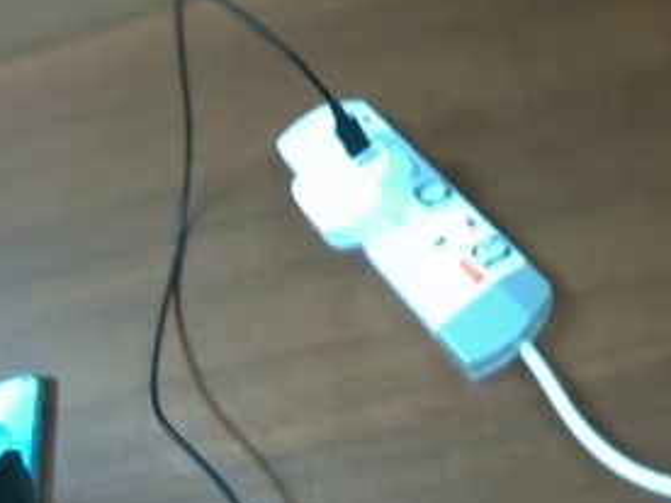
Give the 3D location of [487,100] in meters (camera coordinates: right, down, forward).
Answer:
(0.103, -0.102, 0.521)

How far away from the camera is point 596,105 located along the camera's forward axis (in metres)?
0.49

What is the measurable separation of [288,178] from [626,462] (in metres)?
0.28

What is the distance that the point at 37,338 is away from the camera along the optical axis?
530 mm

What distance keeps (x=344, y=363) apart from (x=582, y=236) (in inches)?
6.17

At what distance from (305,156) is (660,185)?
8.65 inches

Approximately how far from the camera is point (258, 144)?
0.56 meters

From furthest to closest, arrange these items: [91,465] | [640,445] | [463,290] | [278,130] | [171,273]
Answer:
[278,130] > [171,273] > [91,465] > [463,290] > [640,445]

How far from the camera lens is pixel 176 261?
1.733 ft

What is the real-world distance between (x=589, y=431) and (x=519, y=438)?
0.129 feet

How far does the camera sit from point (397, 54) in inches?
22.26

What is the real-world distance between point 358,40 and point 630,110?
20.9 centimetres

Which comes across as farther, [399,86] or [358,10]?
[358,10]

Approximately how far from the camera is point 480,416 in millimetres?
419

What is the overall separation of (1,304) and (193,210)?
142mm

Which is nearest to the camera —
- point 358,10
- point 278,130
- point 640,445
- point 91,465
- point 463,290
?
point 640,445

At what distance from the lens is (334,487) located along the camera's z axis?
425 mm

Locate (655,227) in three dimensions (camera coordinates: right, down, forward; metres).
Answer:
(0.186, -0.014, 0.442)

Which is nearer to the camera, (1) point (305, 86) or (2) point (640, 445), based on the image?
(2) point (640, 445)

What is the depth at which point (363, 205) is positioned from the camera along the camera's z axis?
443mm

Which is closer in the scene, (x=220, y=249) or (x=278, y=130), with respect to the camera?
(x=220, y=249)

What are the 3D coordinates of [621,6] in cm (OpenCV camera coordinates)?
(20.0, -17.2, 52.9)

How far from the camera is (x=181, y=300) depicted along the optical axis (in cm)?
51.3
